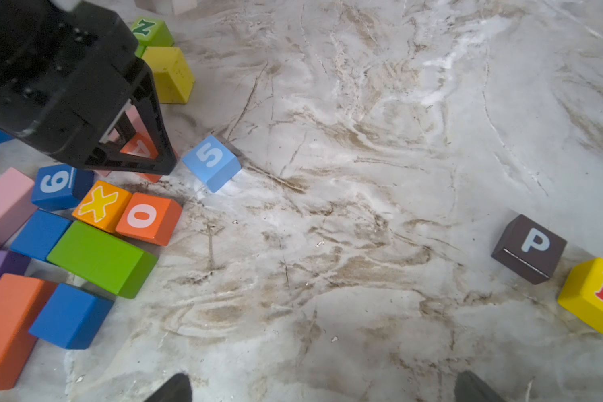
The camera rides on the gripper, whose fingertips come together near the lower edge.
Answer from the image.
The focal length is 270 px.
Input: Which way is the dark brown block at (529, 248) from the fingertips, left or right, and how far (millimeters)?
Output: 125mm right to line up with the dark brown block at (529, 248).
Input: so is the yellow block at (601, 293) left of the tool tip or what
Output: No
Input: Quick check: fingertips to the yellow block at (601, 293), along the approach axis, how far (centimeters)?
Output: Estimated 6.0cm.
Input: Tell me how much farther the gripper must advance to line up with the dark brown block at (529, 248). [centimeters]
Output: About 8.4cm along the axis.
